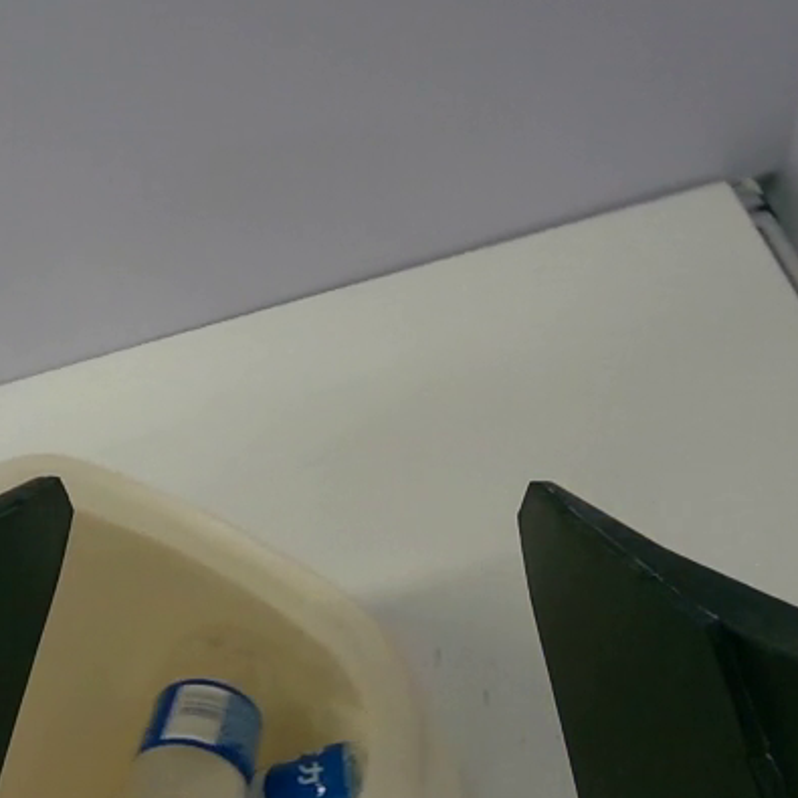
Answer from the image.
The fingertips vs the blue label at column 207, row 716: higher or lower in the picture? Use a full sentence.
The fingertips are higher in the picture.
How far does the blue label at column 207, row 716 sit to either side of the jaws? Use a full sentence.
The lateral move that lines the hand up with the blue label at column 207, row 716 is 45mm left.
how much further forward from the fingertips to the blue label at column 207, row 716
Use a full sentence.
In the gripper's forward direction, the gap from the tips to the blue label at column 207, row 716 measures 35mm.
